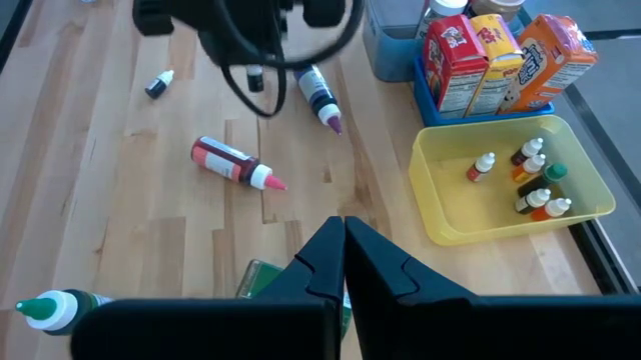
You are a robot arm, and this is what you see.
1. What is the distance between the camera and pixel <594, 43>?
1) 350.5 centimeters
2) 186.6 centimeters
2
2. What's the z-distance of pixel <57, 147> from the camera?
1) 40.9 centimeters
2) 23.9 centimeters
1
3. does the camera sit more than 50 centimeters from pixel <494, 70>
1) No
2) Yes
1
4. Is pixel <196, 41> or pixel <132, 157> the nearer one?
1) pixel <132, 157>
2) pixel <196, 41>
1
5. Depth estimate for pixel <207, 104>, please.
1) 190.4 centimeters
2) 44.9 centimeters
3) 92.5 centimeters
4) 21.8 centimeters
2
6. Tell me if pixel <428, 275> is nearer to the camera than 3 centimeters.
1) Yes
2) No
2
7. How far from pixel <207, 104> is pixel <196, 41>?
1) 13.0 centimeters
2) 28.0 centimeters
3) 60.5 centimeters
1
